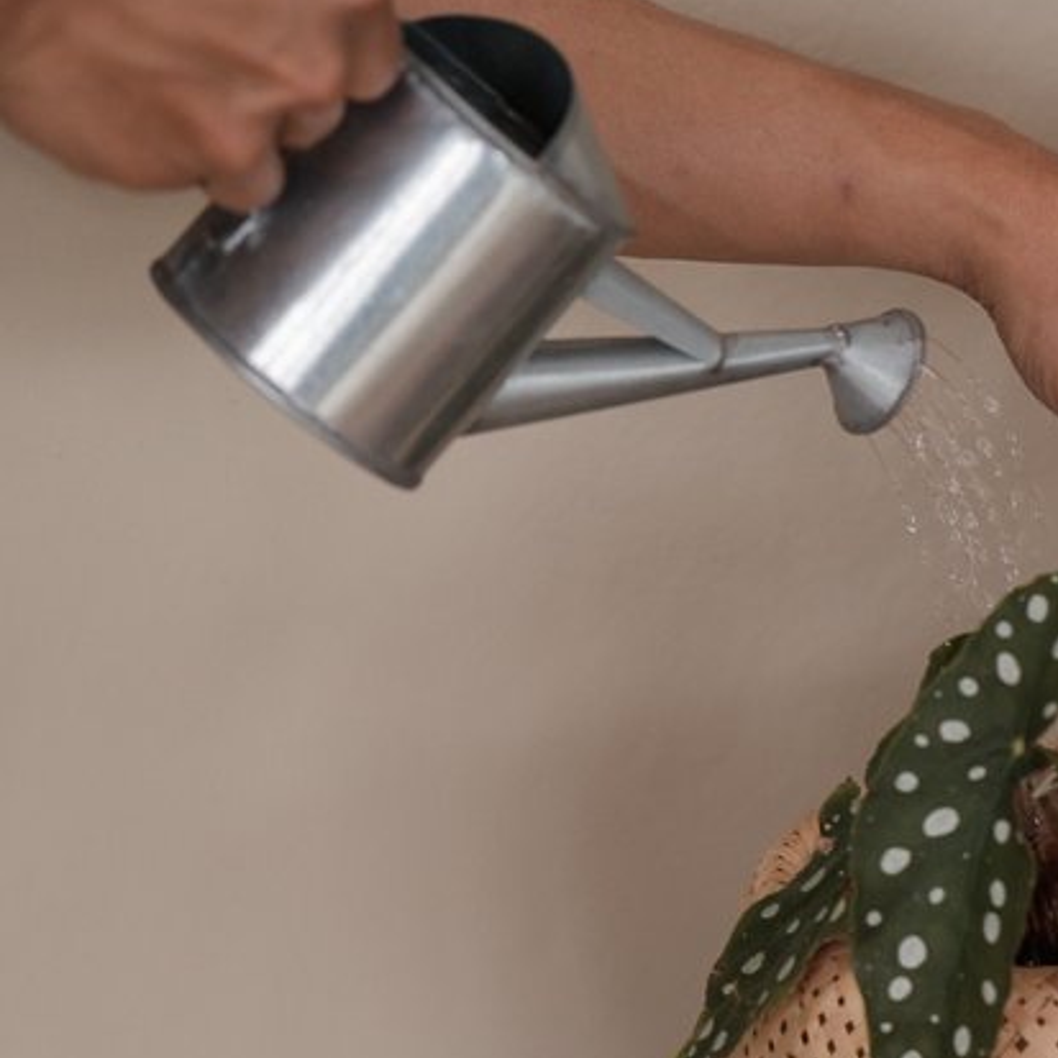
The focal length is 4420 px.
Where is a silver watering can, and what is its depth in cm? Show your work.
Location: (472, 272)
Edges: (188, 231), (920, 347)
Size in the image = √((920 - 188)² + (347 - 231)²) = 741 px
Actual size ≈ 20.8 cm
Depth = focal length × actual size / size in the image = 4420 × 20.8 / 741 = 124.1 cm
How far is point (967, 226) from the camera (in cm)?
157.3
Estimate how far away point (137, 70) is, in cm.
122.4
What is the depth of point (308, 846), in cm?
173.1
